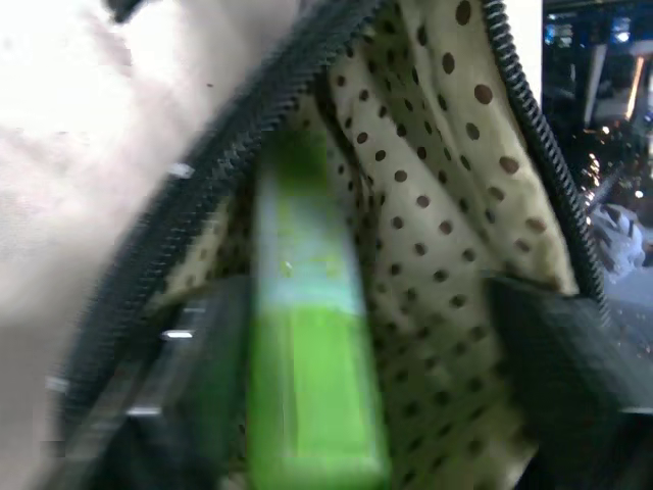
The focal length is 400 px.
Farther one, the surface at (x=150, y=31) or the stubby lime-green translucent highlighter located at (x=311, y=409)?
surface at (x=150, y=31)

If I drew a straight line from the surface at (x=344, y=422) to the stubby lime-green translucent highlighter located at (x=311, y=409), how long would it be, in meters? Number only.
0.006

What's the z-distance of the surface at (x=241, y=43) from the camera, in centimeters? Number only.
16.2

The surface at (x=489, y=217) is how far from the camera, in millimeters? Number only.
94

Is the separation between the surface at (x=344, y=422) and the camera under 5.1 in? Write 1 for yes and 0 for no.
1

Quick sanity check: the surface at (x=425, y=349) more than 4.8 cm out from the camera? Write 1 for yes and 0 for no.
1

